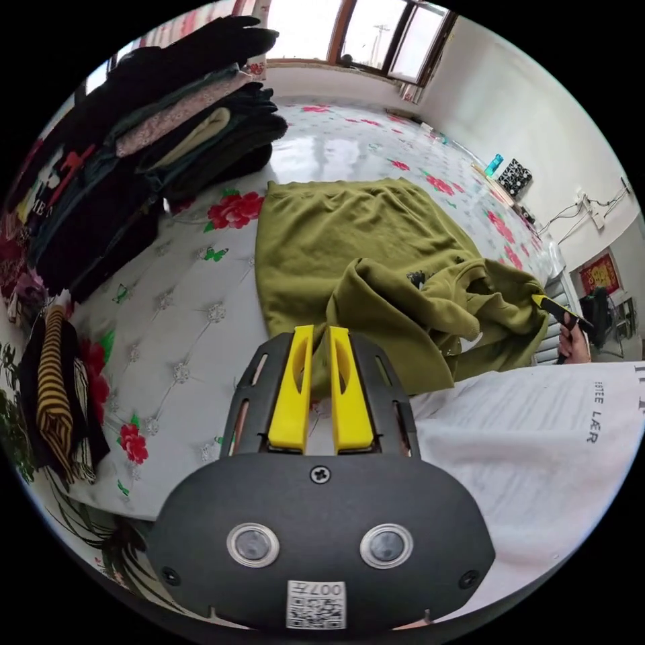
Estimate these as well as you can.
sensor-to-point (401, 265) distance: 334 mm
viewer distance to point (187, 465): 192 mm
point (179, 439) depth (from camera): 205 mm
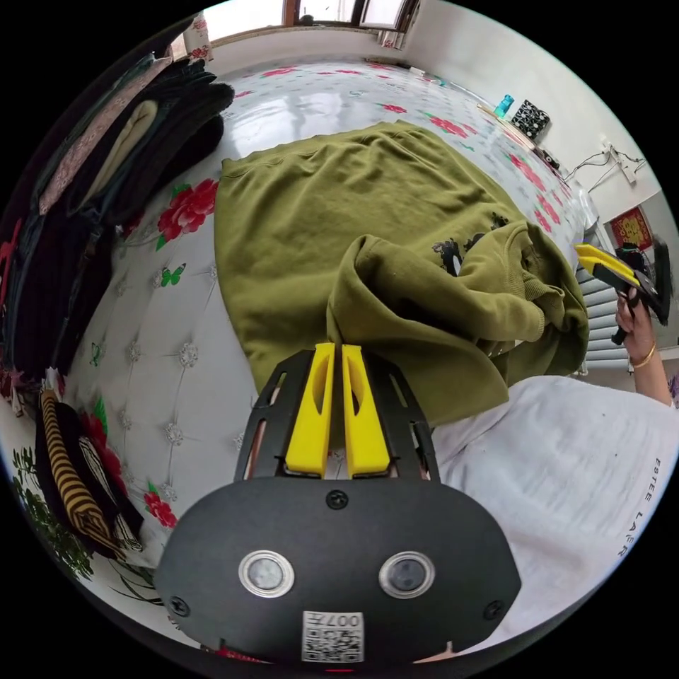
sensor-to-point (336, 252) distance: 221 mm
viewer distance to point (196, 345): 206 mm
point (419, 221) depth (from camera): 234 mm
